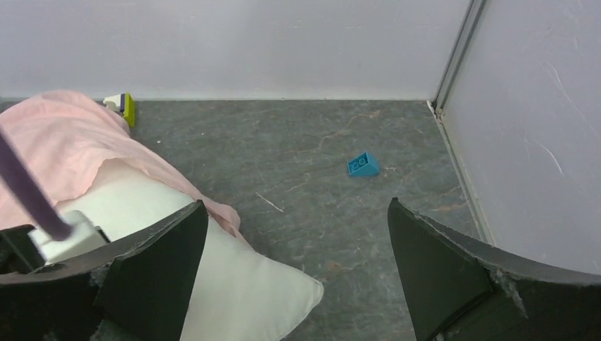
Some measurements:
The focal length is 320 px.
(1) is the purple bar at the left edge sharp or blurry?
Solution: pretty blurry
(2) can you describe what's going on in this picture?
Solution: a gripper with two dark fingers is held over a grey, marble-look surface with pale walls around it. on the left there's a white pillow-like thing partly under pink fabric, with a yellow-green and white item near the back wall. a little blue block sits out on its own toward the right.
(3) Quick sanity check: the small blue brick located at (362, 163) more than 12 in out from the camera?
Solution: Yes.
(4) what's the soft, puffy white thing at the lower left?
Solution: looks like a pillow
